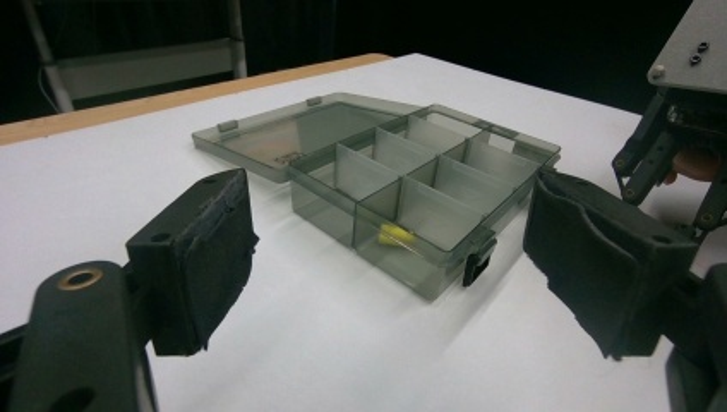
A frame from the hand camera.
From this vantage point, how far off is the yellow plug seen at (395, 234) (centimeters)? 21.0 centimetres.
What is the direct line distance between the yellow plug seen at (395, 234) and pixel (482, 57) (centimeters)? 105.5 centimetres.
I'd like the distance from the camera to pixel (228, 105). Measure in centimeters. 44.0 centimetres.
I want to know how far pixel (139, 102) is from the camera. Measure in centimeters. 46.6 centimetres.
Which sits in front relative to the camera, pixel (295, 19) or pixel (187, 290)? Pixel (187, 290).
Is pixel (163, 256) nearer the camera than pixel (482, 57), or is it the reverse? Pixel (163, 256).
